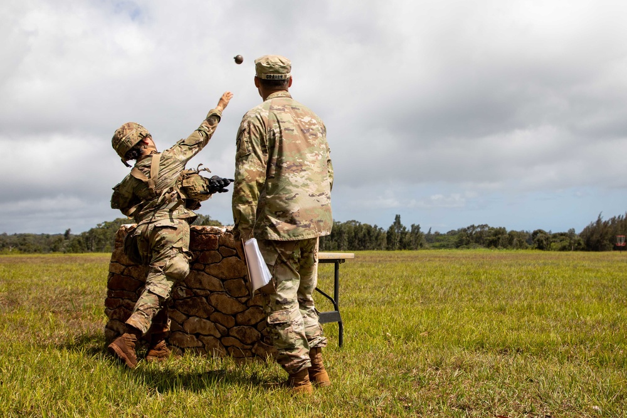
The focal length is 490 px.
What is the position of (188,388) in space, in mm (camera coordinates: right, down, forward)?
(-890, 1280, 3504)

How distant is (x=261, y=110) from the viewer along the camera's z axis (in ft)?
11.1

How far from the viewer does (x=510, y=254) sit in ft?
88.9

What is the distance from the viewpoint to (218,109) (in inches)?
182

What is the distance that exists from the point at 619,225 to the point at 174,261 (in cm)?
5648

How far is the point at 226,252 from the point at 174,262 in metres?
0.52

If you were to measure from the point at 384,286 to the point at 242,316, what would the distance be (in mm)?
5391

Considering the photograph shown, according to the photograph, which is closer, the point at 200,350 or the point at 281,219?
the point at 281,219

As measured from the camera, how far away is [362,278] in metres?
11.0

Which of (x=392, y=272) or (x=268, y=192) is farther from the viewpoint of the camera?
(x=392, y=272)

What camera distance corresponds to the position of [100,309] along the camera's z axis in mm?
6758

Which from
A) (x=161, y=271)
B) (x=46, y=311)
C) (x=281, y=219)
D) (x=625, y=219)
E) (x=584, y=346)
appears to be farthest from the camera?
(x=625, y=219)

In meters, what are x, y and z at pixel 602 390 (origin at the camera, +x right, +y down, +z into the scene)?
(2.07, 1.30, 3.52)

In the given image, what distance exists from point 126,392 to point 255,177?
168 cm

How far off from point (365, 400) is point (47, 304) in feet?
19.0

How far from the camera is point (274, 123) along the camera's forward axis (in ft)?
11.0

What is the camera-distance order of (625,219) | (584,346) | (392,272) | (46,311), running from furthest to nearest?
(625,219) > (392,272) > (46,311) > (584,346)

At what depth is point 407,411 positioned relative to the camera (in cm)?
316

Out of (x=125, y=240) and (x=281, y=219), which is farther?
(x=125, y=240)

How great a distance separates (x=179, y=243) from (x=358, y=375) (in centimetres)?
186

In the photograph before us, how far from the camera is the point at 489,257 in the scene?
2345 centimetres

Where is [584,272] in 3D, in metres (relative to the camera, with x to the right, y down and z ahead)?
(7.00, 1.63, 12.71)

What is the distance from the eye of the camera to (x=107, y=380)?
11.4 ft
